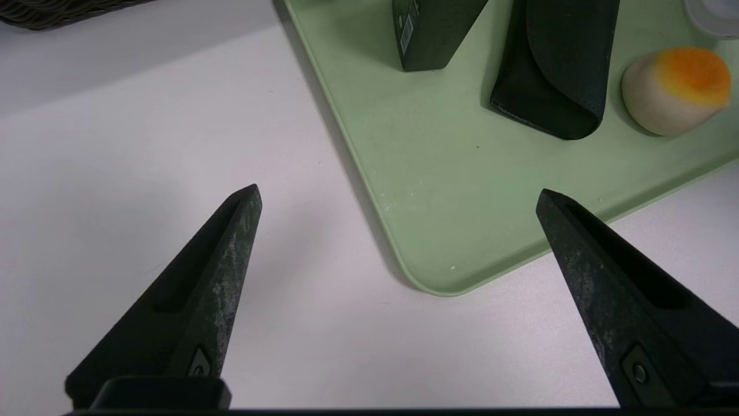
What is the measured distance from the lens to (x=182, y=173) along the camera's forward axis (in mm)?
248

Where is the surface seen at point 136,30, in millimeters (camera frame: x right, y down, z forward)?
(-162, -126, 258)

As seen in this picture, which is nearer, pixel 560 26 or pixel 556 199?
pixel 556 199

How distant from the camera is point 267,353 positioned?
0.239 m

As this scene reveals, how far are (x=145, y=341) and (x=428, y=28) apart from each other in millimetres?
213

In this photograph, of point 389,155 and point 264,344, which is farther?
point 389,155

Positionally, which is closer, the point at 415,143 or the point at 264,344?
the point at 264,344

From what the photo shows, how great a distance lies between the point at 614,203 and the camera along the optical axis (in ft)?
0.892

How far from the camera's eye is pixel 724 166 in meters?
0.279

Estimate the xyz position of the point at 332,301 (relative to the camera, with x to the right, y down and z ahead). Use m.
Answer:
(-0.024, 0.060, 0.247)

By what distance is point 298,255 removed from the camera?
0.816ft

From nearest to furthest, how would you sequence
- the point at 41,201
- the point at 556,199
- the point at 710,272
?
the point at 556,199 → the point at 41,201 → the point at 710,272

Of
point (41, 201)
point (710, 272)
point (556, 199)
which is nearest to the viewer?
point (556, 199)

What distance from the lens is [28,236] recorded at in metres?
0.235

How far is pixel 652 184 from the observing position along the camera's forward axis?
276 millimetres

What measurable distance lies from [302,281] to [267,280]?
0.076ft

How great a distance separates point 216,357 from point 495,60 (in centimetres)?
27.3

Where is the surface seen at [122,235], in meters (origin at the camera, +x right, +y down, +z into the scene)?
(-0.160, 0.016, 0.240)

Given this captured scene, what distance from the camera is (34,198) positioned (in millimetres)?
238

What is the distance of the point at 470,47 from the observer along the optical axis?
0.277 m

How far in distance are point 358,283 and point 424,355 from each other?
65mm

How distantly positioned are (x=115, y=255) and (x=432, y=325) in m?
0.213
